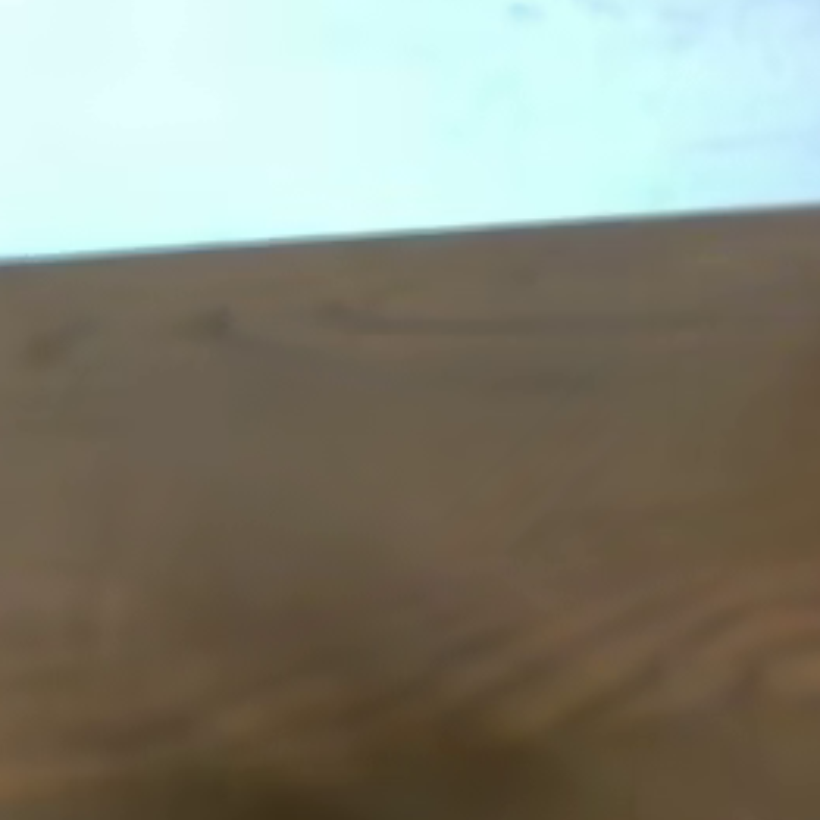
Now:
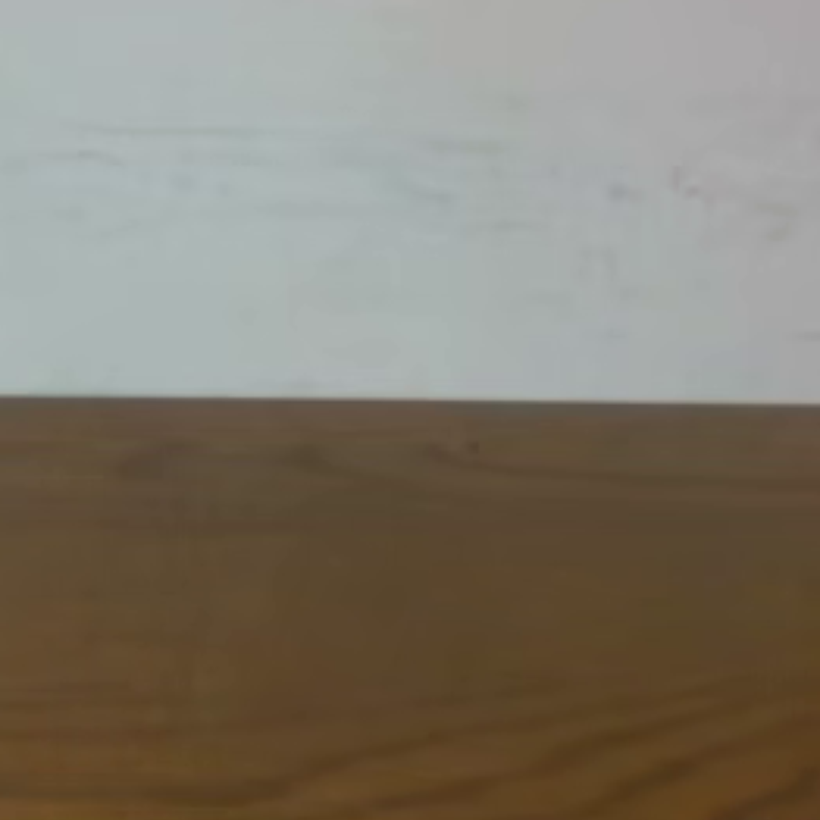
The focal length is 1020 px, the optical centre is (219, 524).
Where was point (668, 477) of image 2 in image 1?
[561, 320]
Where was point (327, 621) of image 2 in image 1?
[225, 530]
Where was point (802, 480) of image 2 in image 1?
[691, 312]
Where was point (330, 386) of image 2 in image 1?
[225, 231]
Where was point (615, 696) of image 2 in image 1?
[491, 592]
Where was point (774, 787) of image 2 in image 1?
[625, 677]
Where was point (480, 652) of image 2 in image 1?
[370, 553]
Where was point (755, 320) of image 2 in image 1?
[659, 131]
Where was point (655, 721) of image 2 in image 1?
[526, 616]
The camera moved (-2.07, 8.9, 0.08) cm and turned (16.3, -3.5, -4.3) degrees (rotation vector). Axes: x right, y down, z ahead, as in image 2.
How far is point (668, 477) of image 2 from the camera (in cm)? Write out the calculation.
Match in image 1: (561, 320)
Lens distortion: small
Without the rotation = (561, 320) rotated by (-16.3, 3.5, 4.3) degrees = (631, 640)
Disparity in y = 640 - 477 = 163 px
Pixels from centre = 640 - 524 = 116 px
Depth = (focal length * move down - pixels from centre * move ahead) / disparity = (1020 * 8.9 - 116 * 0.08) / 163 = (9078 - 9.28) / 163 = 9068.72 / 163 = 55.6 cm
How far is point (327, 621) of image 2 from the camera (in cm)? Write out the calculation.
Match in image 1: (225, 530)
Lens distortion: small
Without the rotation = (225, 530) rotated by (-16.3, 3.5, 4.3) degrees = (278, 832)
Disparity in y = 832 - 621 = 211 px
Pixels from centre = 832 - 524 = 308 px
Depth = (focal length * move down - pixels from centre * move ahead) / disparity = (1020 * 8.9 - 308 * 0.08) / 211 = (9078 - 24.64) / 211 = 9053.36 / 211 = 42.9 cm
